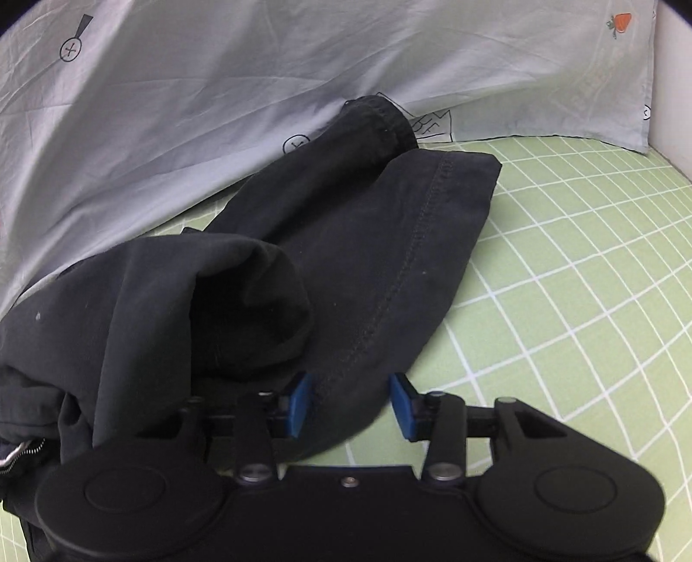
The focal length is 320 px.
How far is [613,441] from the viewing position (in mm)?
128

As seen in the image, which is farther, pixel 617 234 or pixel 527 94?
pixel 527 94

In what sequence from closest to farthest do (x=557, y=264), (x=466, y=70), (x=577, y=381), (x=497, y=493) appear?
(x=497, y=493)
(x=577, y=381)
(x=557, y=264)
(x=466, y=70)

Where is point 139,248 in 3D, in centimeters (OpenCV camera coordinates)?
(-9.6, -2.3, 12.0)

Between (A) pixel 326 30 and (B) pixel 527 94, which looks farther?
(B) pixel 527 94

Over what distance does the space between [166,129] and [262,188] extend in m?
0.142

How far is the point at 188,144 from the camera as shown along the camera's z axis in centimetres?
27.3

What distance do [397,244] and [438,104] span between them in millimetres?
191

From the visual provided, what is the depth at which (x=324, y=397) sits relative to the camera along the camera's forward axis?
0.158 meters

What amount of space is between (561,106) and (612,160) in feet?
0.316

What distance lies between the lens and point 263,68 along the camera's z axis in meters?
0.234

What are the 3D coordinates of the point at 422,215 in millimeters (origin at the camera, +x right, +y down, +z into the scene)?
(47, -57, 209)

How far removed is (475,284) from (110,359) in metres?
0.210

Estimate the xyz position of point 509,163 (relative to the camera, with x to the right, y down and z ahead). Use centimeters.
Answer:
(16.4, -14.3, 28.6)

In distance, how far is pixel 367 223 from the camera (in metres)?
0.237

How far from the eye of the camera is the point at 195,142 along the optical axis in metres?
0.273

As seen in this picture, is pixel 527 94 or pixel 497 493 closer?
pixel 497 493

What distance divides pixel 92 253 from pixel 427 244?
0.385 metres

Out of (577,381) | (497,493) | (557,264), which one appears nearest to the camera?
(497,493)

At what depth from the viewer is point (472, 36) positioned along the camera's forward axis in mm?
218

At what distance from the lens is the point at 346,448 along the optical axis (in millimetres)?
157

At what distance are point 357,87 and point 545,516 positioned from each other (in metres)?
0.334

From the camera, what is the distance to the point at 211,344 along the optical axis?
0.153 m
